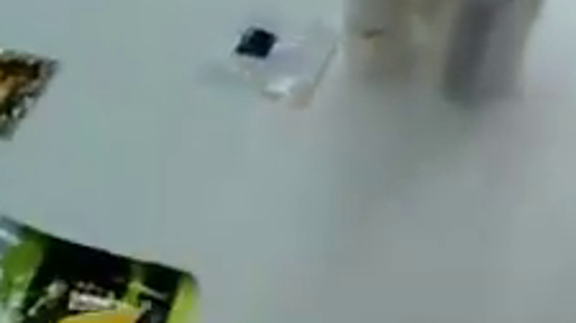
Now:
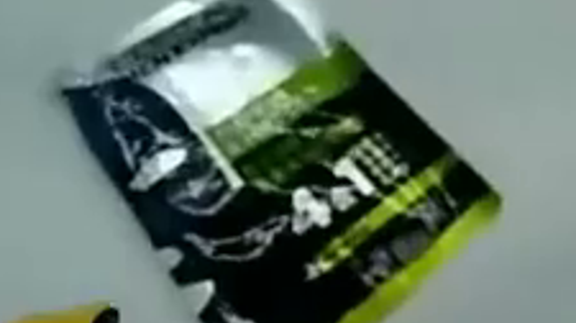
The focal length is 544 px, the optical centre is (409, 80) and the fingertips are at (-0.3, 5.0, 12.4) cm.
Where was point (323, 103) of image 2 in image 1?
[31, 284]
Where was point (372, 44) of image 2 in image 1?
[40, 214]
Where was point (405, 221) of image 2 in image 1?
out of view
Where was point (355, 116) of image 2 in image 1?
[56, 279]
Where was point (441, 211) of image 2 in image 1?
[159, 308]
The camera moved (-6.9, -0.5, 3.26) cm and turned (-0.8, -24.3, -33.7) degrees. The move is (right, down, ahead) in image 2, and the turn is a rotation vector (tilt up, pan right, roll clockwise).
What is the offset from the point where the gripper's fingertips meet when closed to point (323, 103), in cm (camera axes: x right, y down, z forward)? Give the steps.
Match in image 1: (31, 284)
Lens distortion: too large to triangulate
Depth ~ 22.0 cm
Right of the camera = (x - centre x) * depth / focal length = (323 - 409) * 22.0 / 544 = -3.5 cm
Down from the camera = (y - centre y) * depth / focal length = (103 - 80) * 22.0 / 544 = 0.9 cm
From the fingertips = (right, down, depth) - fingertips = (-3.5, 0.9, 22.0) - (-0.3, 5.0, 12.4) = (-3.2, -4.1, 9.6) cm
Between the fingers? no
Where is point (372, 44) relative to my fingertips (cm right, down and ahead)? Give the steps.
Match in image 1: (40, 214)
Lens distortion: too large to triangulate
Depth ~ 24.8 cm
Right of the camera = (x - centre x) * depth / focal length = (372 - 409) * 24.8 / 544 = -1.7 cm
Down from the camera = (y - centre y) * depth / focal length = (44 - 80) * 24.8 / 544 = -1.6 cm
From the fingertips = (right, down, depth) - fingertips = (-1.7, -1.6, 24.8) - (-0.3, 5.0, 12.4) = (-1.4, -6.6, 12.4) cm
Between the fingers? no
